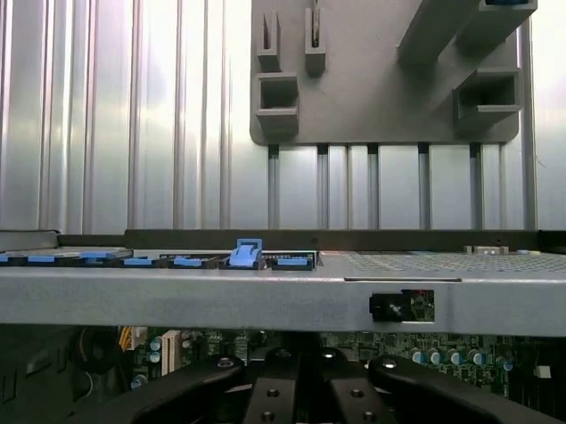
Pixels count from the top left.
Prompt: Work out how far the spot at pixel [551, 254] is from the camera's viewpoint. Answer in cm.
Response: 22.8 cm

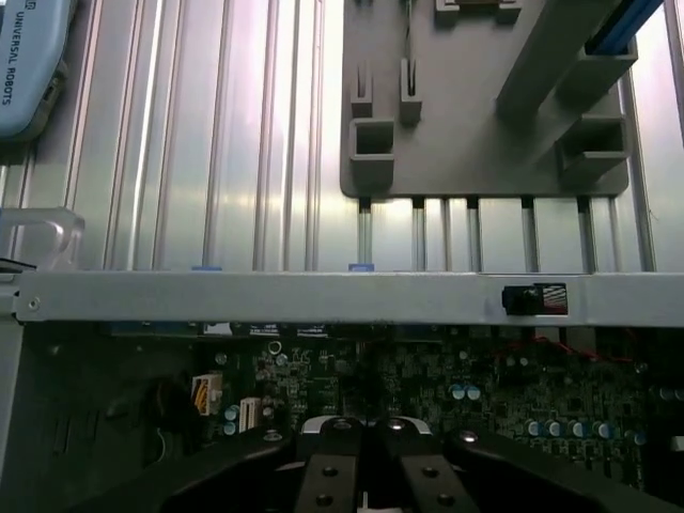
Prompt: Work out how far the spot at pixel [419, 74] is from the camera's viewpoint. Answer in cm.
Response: 32.8 cm

